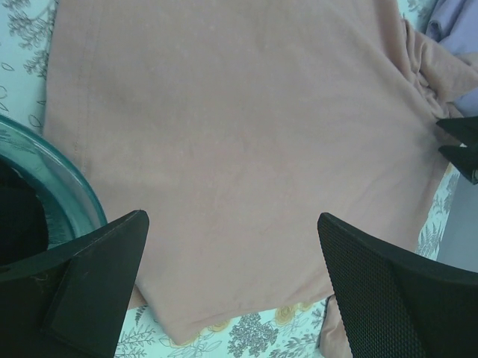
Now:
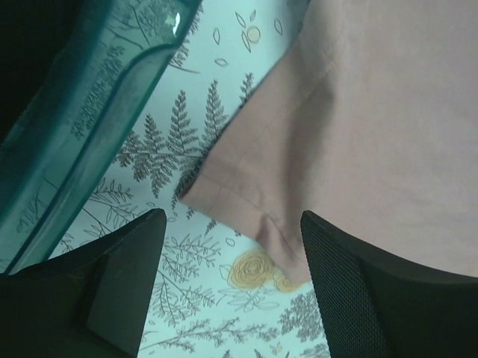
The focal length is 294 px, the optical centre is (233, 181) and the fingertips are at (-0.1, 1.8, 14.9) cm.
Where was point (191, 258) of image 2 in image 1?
[134, 345]
